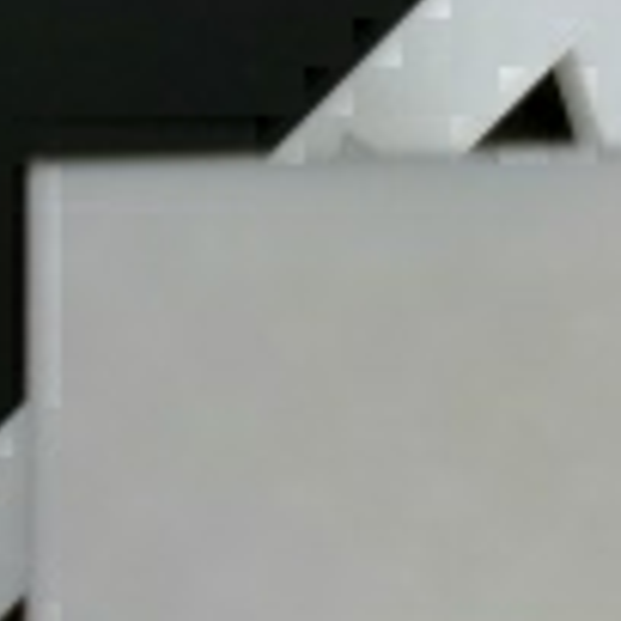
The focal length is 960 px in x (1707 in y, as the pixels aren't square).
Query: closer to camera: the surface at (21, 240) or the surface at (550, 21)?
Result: surface at (550, 21)
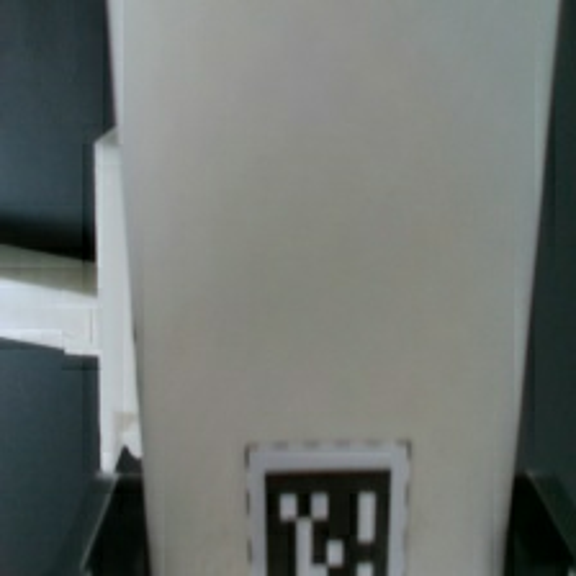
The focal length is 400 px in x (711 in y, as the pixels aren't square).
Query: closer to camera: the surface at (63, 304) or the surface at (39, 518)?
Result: surface at (63, 304)
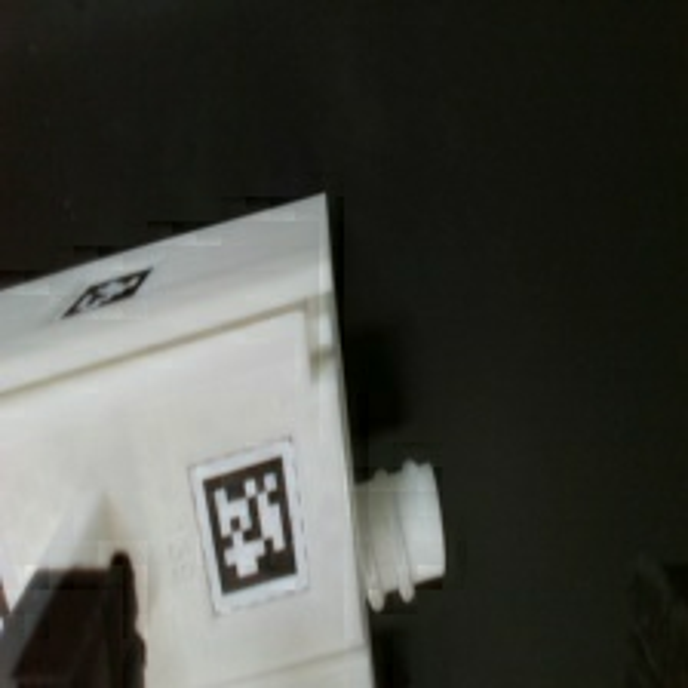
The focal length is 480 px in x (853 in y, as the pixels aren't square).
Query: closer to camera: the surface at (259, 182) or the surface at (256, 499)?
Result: surface at (256, 499)
